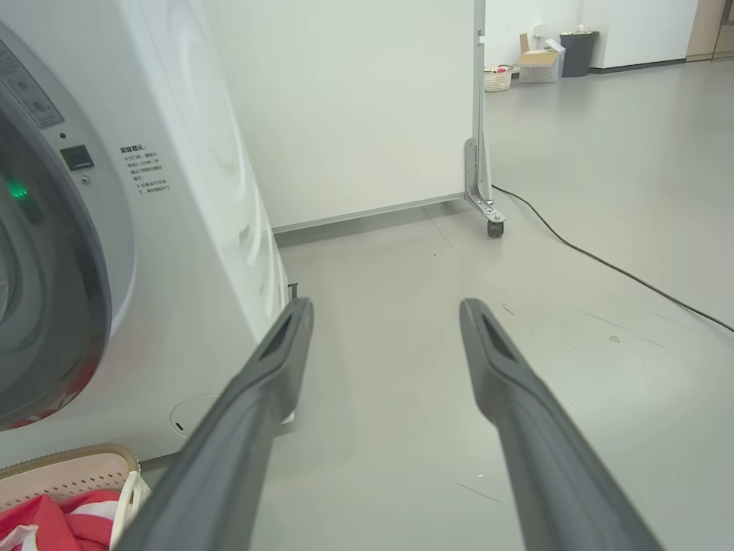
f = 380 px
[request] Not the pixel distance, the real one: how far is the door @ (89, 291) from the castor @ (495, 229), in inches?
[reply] Approx. 34.9 inches.
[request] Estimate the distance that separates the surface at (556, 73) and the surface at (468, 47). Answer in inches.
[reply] Approx. 92.3 inches.
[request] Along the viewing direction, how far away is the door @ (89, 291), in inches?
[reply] Approx. 13.5 inches.
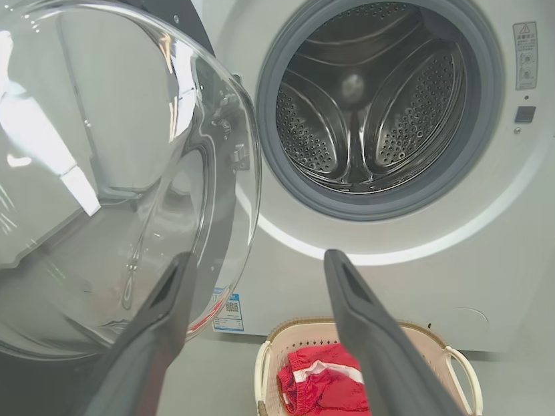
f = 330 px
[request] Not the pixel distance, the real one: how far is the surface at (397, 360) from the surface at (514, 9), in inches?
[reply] Approx. 18.8 inches.
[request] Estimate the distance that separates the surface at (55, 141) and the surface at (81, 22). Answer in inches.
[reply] Approx. 3.0 inches.
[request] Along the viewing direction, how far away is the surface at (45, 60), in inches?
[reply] Approx. 7.1 inches.
